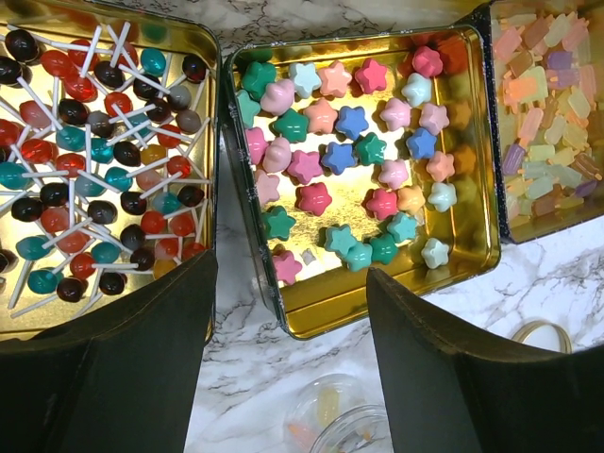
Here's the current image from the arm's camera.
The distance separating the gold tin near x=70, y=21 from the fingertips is 0.173 metres.
